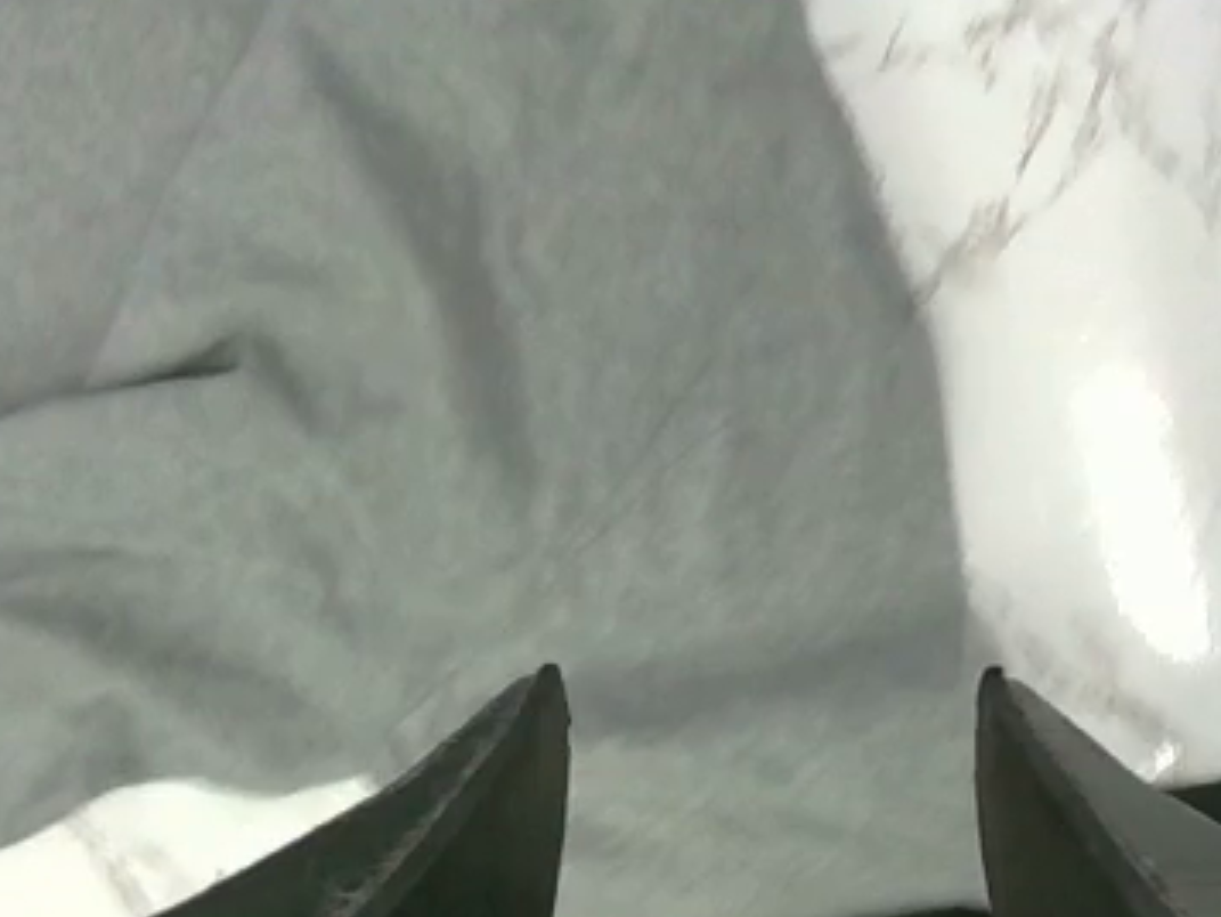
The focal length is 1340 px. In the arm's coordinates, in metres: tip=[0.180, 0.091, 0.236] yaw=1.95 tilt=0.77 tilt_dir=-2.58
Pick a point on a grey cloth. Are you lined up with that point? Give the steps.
Grey cloth: at (299, 285)
Where the gripper would land if it went straight down: (914, 514)
Error right in the picture ≈ -0.178 m
Error up in the picture ≈ 0.066 m
Picture right, in the arm's axes = (cos(yaw), sin(yaw)) = (cos(1.95), sin(1.95)) = (-0.370, 0.929)
Picture up, in the arm's axes = (-sin(yaw), cos(yaw)) = (-0.929, -0.370)
Move = error right * picture right + error up * picture up = -0.178 * (-0.370, 0.929) + 0.066 * (-0.929, -0.370) = (0.005, -0.190) m
Goal = tip + move = (0.180, 0.091) + (0.005, -0.190) = (0.185, -0.099) m
Distance to move = sqrt(0.005^2 + (-0.190)^2) = 0.190 m
Lined up (within 0.02 m)? 0.190 >= 0.02, so no
